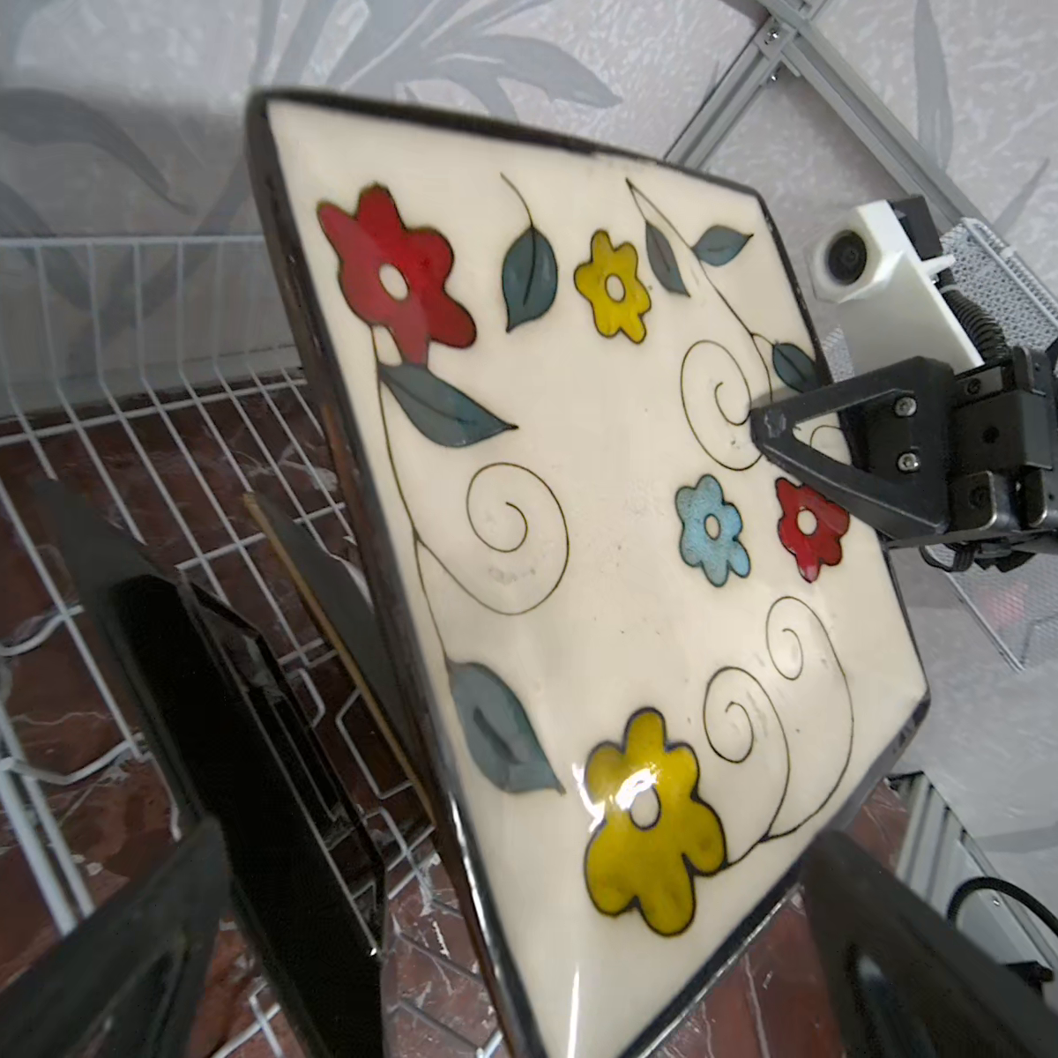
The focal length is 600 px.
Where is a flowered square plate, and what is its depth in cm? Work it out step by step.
Location: (642, 614)
Edge pixels: (498, 123), (738, 951)
Apparent span = sqrt((738 - 498)^2 + (951 - 123)^2) = 862 px
True span: about 21.9 cm
Depth = focal length * true span / apparent span = 600 * 21.9 / 862 = 15.2 cm
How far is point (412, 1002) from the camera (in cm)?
34.9
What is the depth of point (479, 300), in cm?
15.4
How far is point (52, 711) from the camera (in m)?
0.326
